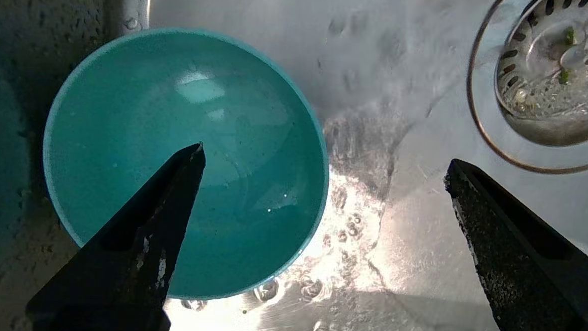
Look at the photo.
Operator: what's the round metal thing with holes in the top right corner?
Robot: a drain strainer
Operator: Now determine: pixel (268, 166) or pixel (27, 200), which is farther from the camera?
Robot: pixel (268, 166)
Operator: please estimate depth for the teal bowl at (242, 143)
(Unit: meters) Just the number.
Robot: 0.18
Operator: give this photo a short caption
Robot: teal dish in a wet metal sink
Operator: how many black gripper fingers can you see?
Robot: two
